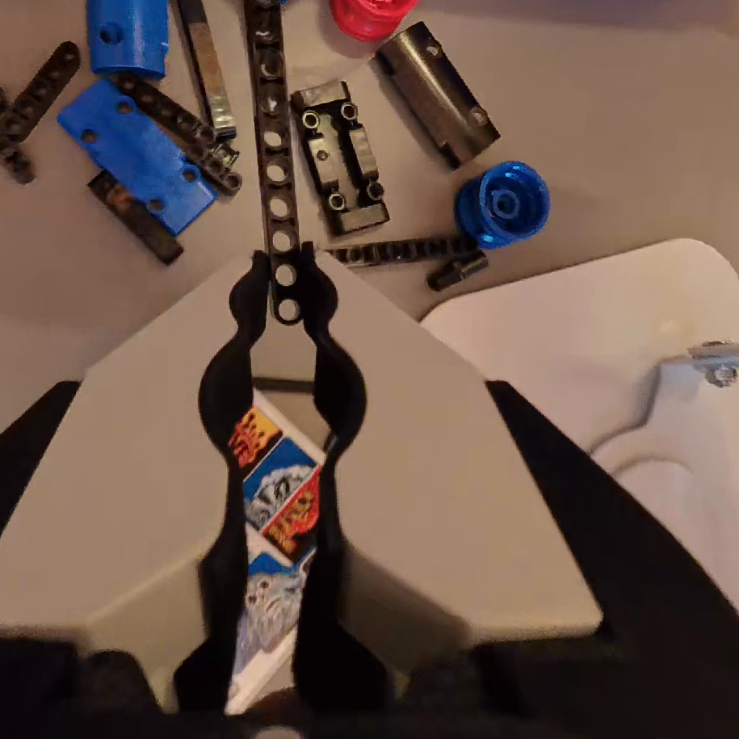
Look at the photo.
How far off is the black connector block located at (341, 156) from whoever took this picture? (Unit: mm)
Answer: I'd estimate 246 millimetres.
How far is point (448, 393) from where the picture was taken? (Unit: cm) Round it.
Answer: 10 centimetres from the camera.
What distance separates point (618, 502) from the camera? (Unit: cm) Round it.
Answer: It's roughly 8 centimetres from the lens.
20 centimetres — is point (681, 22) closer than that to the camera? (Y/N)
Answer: N.
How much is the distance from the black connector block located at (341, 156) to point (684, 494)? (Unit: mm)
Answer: I get 195 millimetres.
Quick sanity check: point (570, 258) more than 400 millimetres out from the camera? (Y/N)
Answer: N.
